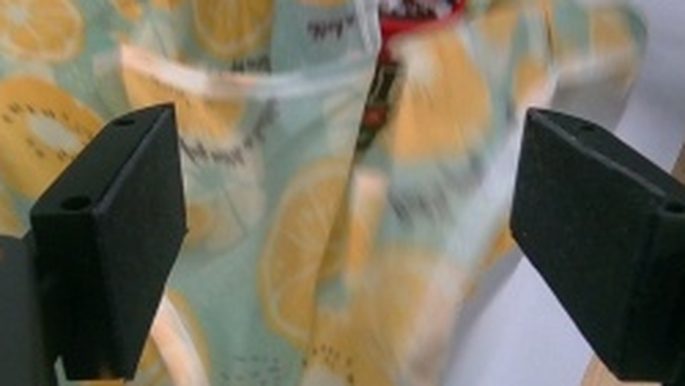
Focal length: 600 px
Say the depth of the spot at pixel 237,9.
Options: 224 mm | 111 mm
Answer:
224 mm
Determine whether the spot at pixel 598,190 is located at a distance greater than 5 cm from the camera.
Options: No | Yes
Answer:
Yes
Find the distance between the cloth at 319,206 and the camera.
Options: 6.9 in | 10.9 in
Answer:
6.9 in
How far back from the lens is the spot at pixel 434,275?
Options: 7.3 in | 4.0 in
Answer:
7.3 in
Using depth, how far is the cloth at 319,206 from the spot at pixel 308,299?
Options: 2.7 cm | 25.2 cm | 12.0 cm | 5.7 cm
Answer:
2.7 cm
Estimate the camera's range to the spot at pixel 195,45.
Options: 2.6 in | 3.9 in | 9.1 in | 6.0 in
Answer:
9.1 in
